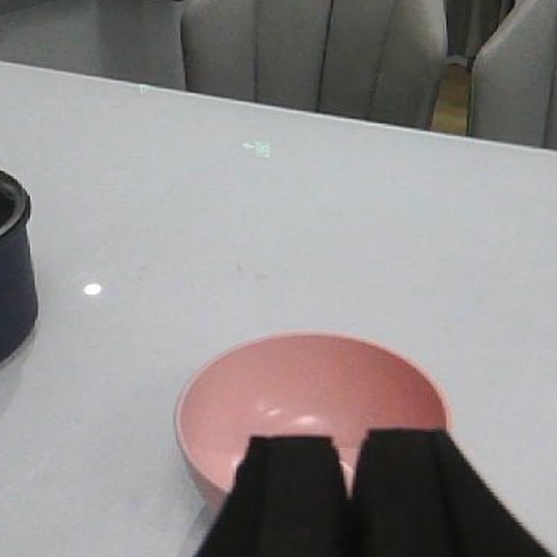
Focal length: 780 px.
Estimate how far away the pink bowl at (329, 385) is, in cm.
40.2
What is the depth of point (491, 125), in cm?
123.5
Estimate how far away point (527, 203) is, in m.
0.755
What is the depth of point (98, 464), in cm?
42.4
